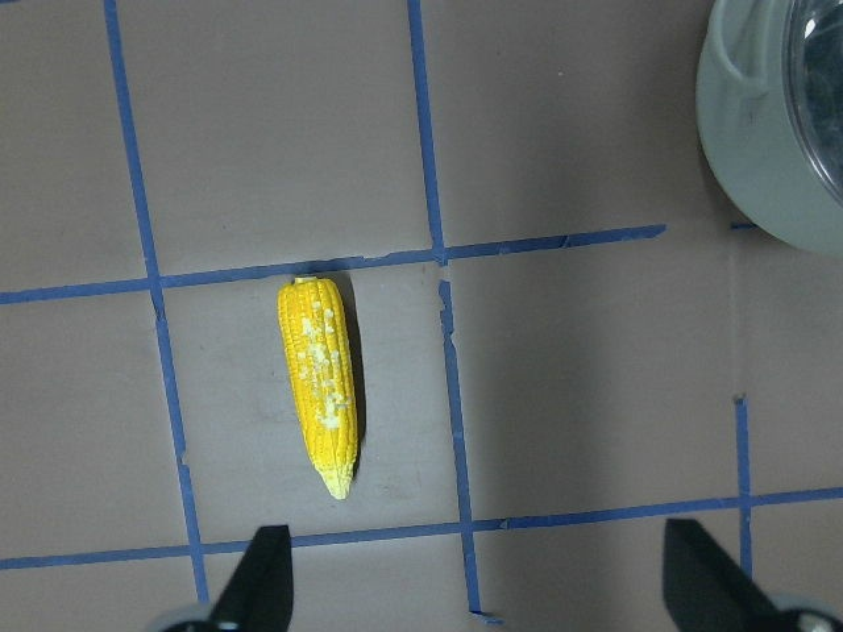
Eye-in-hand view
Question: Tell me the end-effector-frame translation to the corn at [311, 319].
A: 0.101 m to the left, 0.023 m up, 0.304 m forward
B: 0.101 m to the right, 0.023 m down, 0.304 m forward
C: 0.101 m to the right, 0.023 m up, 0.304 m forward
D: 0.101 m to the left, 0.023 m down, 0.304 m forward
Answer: A

